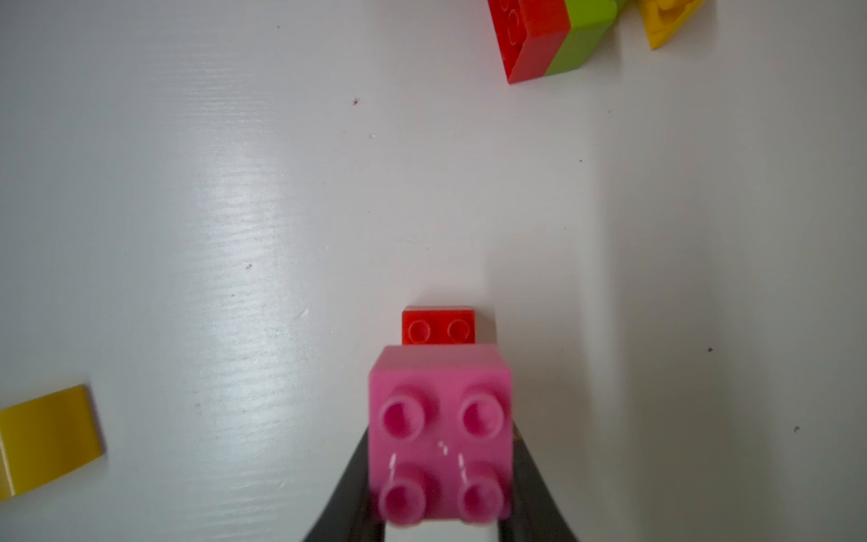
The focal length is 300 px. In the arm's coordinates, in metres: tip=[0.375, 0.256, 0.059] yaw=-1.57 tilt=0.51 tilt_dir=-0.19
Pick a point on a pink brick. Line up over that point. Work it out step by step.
Pink brick: at (438, 432)
Spot straight below the gripper: (438, 441)
Offset right in the image ~ -0.002 m
Offset up in the image ~ 0.012 m
Image right, in the arm's axes = (cos(yaw), sin(yaw)) = (cos(-1.57), sin(-1.57)) = (0.001, -1.000)
Image up, in the arm's axes = (-sin(yaw), cos(yaw)) = (1.000, 0.001)
Move = offset right * image right + offset up * image up = -0.002 * (0.001, -1.000) + 0.012 * (1.000, 0.001) = (0.012, 0.002) m
New position = tip + move = (0.375, 0.256) + (0.012, 0.002) = (0.387, 0.258) m
Distance to move = sqrt(0.012**2 + 0.002**2) = 0.012 m
Lined up to begin with (within 0.02 m)? 0.012 < 0.02, so yes
